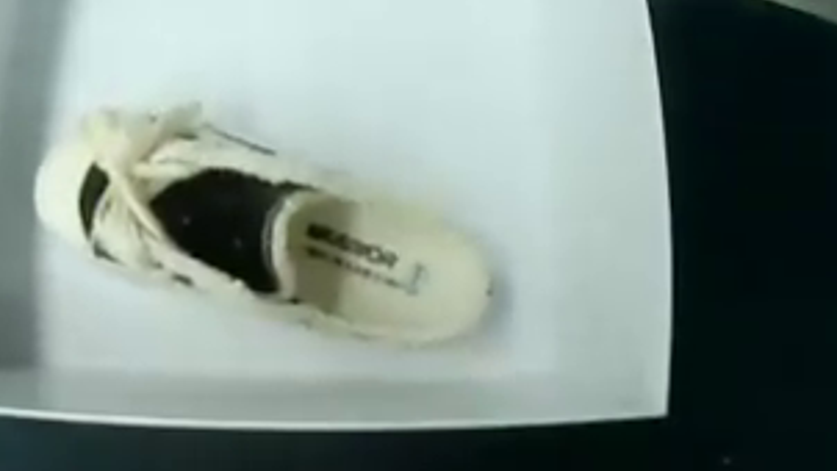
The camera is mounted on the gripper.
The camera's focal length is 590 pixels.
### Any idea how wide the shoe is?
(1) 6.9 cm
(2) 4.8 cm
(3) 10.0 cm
1

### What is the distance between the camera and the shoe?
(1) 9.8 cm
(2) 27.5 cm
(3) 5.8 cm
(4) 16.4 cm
2

